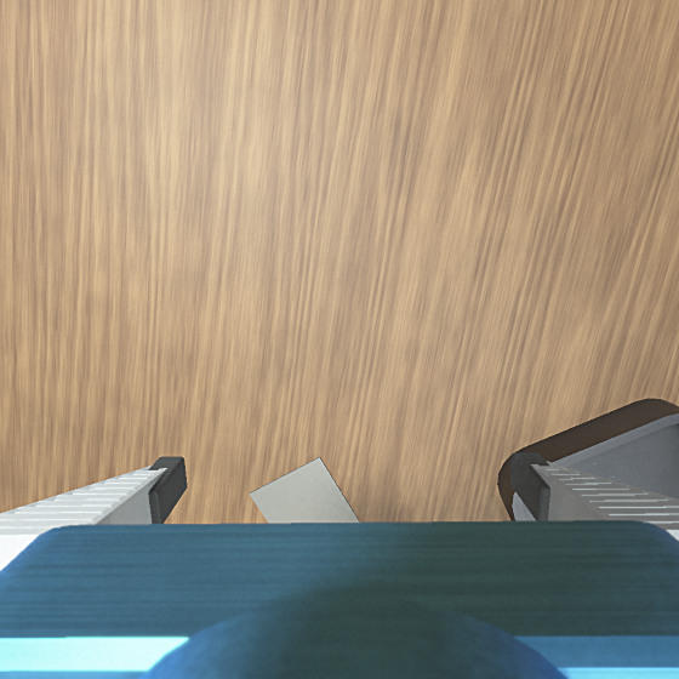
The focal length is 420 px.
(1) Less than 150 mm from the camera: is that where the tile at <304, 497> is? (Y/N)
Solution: N
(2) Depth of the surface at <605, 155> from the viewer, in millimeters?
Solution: 288 mm
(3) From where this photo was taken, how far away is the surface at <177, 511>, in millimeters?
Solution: 347 mm
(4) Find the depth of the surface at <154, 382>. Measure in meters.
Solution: 0.32 m
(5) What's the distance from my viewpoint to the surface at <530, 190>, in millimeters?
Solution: 293 mm
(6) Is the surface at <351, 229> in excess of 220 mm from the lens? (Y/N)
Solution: Y
